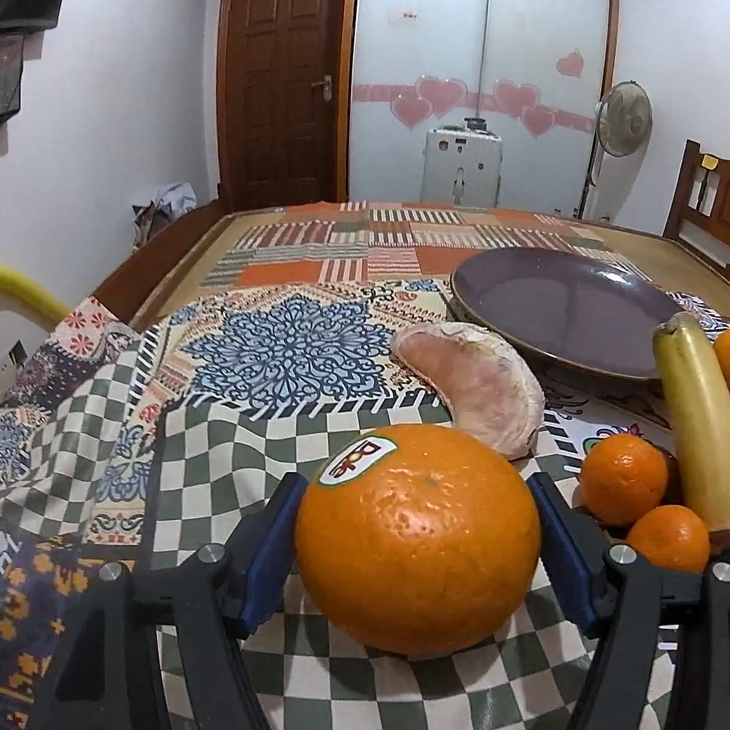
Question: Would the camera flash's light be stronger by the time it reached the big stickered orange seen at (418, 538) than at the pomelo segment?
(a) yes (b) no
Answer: (a) yes

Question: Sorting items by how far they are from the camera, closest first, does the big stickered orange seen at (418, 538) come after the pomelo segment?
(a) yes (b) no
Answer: (b) no

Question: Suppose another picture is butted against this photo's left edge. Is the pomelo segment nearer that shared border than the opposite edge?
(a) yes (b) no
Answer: (b) no

